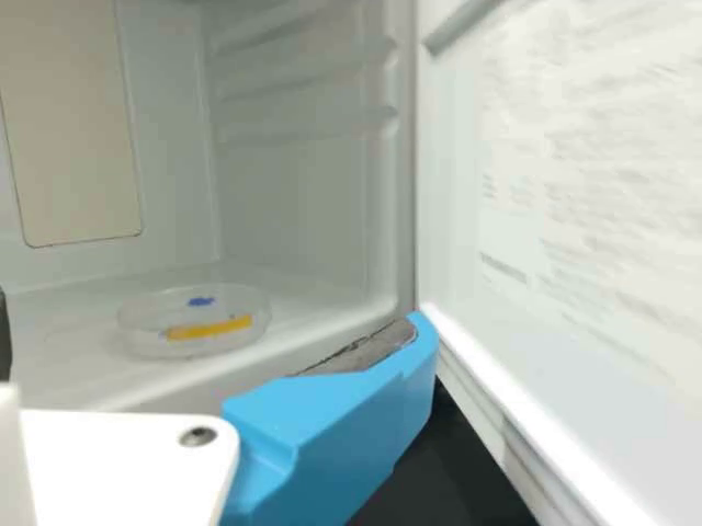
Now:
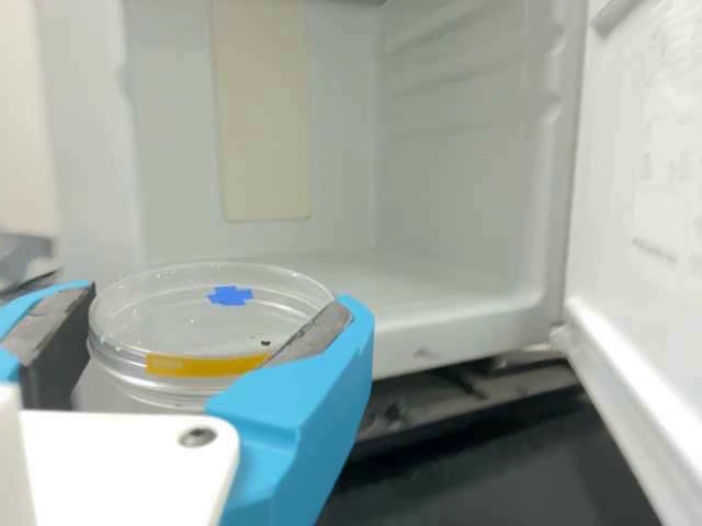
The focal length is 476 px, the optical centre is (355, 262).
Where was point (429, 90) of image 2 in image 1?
[265, 95]
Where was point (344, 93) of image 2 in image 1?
[168, 94]
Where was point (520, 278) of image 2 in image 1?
[375, 288]
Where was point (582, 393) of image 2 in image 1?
[438, 390]
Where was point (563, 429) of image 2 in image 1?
[426, 429]
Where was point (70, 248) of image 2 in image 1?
out of view
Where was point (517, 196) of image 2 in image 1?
[365, 207]
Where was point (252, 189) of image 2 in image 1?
[60, 205]
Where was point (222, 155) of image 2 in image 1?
[13, 166]
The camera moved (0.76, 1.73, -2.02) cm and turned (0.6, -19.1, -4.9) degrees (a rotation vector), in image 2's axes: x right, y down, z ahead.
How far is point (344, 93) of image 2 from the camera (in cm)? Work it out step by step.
In image 1: (168, 94)
Lens distortion: small
Without the rotation = (168, 94) rotated by (-0.6, 19.1, 4.9) degrees = (349, 102)
Shift in y = 102 - 93 = 9 px, too small to triangulate
Depth: about 53.8 cm
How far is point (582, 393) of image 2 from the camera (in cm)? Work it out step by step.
In image 1: (438, 390)
Lens distortion: small
Without the rotation = (438, 390) rotated by (-0.6, 19.1, 4.9) degrees = (605, 426)
Shift in y = 426 - 393 = 33 px
Pixels from centre = 426 - 262 = 164 px
Depth = (focal length * move down - pixels from centre * move ahead) / shift = (476 * 1.73 - 164 * (-2.02)) / 33 = (823.48 - (-331.28)) / 33 = 1154.76 / 33 = 35.0 cm
